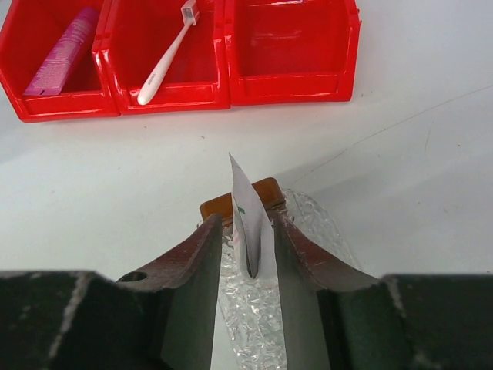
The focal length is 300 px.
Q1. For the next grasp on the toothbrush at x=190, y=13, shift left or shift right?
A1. left

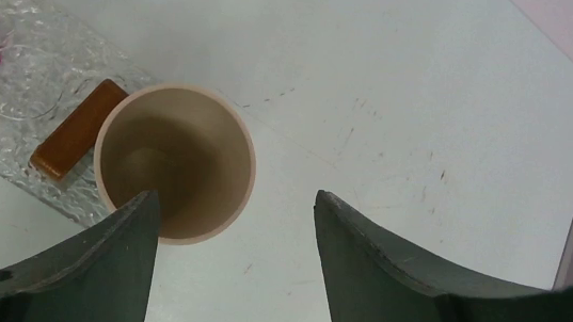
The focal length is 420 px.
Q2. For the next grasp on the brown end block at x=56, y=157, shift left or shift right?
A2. left

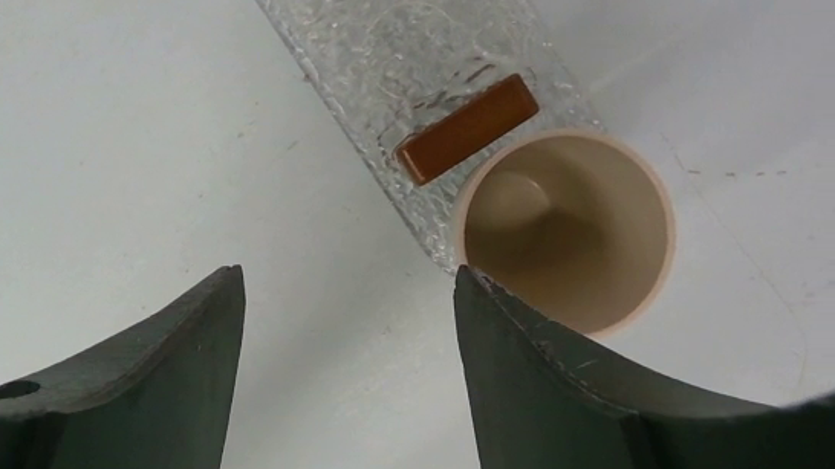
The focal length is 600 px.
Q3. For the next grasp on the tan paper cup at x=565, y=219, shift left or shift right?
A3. right

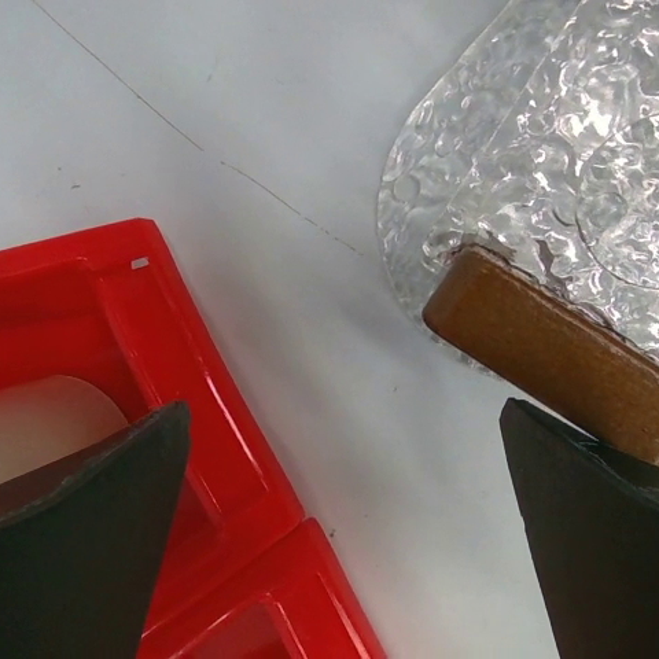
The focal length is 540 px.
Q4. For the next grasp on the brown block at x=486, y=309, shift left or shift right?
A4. right

